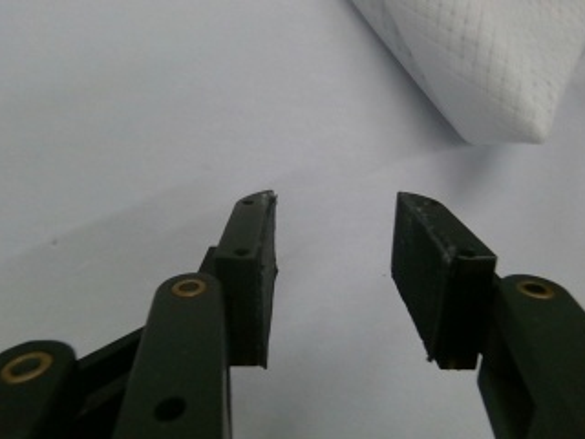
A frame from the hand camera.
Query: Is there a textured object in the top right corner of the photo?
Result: Yes, part of an object with a textured surface is visible in the top right corner.
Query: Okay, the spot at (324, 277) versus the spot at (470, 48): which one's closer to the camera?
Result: the spot at (324, 277)
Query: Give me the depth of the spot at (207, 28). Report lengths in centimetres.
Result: roughly 17.8 cm
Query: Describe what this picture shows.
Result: An open two-fingered black gripper with brass-coloured rings at its joints is held over a plain pale surface, with part of a white, textured object at the top right.
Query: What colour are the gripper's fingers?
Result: The gripper's fingers are black.
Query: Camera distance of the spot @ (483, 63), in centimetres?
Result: roughly 17.1 cm
